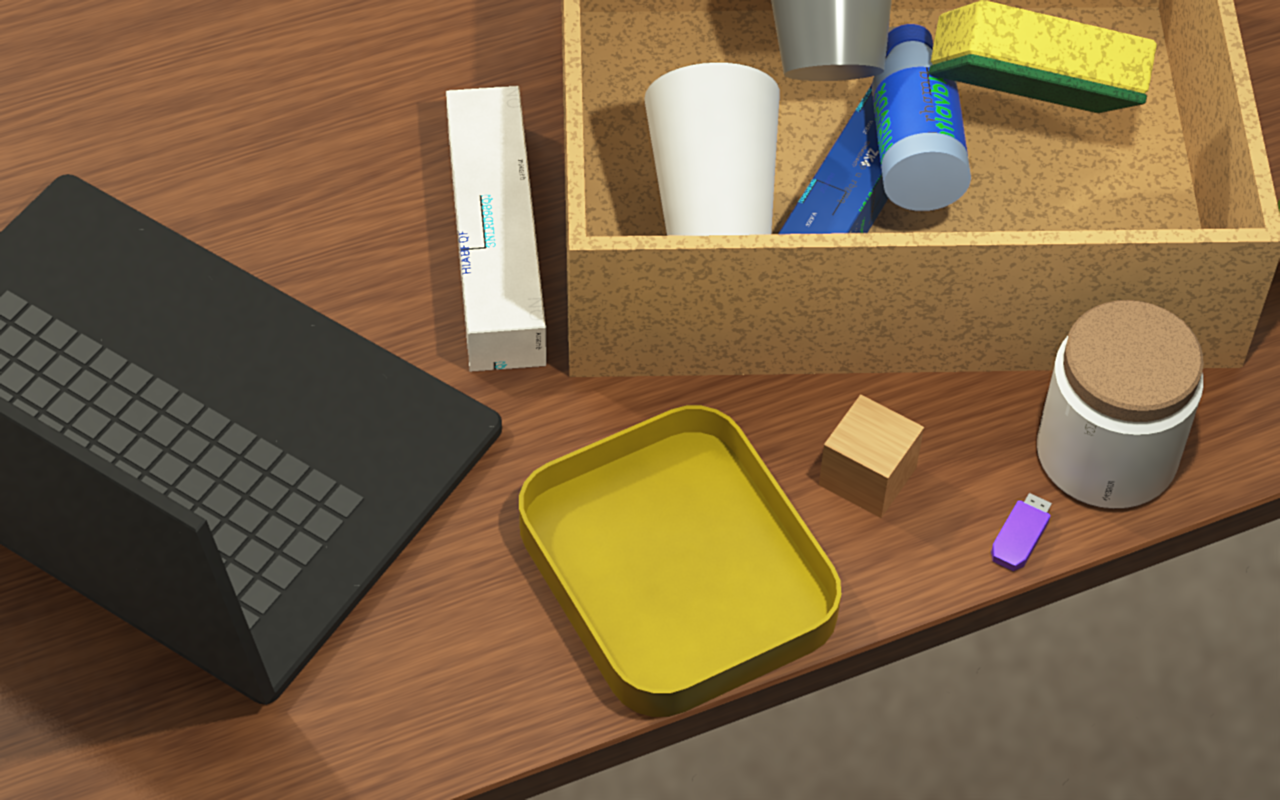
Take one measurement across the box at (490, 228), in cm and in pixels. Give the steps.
Real size ≈ 4.5 cm
Opposite edges: (457, 231), (533, 225)
Size in the image = sqrt((533 - 457)^2 + (231 - 225)^2) = 76 px
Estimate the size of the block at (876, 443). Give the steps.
Real size ≈ 5.7 cm
Opposite edges: (847, 499), (893, 411)
Size in the image = sqrt((893 - 847)^2 + (499 - 411)^2) = 99 px
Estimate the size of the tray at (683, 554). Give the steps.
Real size ≈ 14.5 cm
Opposite edges: (571, 623), (784, 494)
Size in the image = sqrt((784 - 571)^2 + (623 - 494)^2) = 249 px
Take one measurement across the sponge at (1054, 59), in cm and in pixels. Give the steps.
Real size ≈ 12.7 cm
Opposite edges: (936, 33), (1149, 81)
Size in the image = sqrt((1149 - 936)^2 + (81 - 33)^2) = 218 px
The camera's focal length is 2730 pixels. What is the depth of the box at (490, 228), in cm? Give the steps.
Distance = focal length * real size / size in the image = 2730 * 4.5 / 76 = 161.6 cm
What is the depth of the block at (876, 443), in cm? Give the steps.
Distance = focal length * real size / size in the image = 2730 * 5.7 / 99 = 157.2 cm
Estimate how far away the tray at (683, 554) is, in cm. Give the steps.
Distance = focal length * real size / size in the image = 2730 * 14.5 / 249 = 159.0 cm
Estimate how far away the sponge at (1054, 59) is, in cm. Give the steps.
Distance = focal length * real size / size in the image = 2730 * 12.7 / 218 = 159.0 cm
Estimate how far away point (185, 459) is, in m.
1.556
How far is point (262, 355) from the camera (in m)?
1.600
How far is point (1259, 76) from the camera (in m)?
1.760
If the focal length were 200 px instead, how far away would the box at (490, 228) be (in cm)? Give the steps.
Distance = focal length * real size / size in the image = 200 * 4.5 / 76 = 11.8 cm
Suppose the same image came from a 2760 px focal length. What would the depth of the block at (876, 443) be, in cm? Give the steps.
Distance = focal length * real size / size in the image = 2760 * 5.7 / 99 = 158.9 cm
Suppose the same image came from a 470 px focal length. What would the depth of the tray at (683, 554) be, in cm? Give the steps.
Distance = focal length * real size / size in the image = 470 * 14.5 / 249 = 27.4 cm
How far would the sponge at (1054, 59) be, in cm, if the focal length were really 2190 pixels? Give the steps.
Distance = focal length * real size / size in the image = 2190 * 12.7 / 218 = 127.6 cm
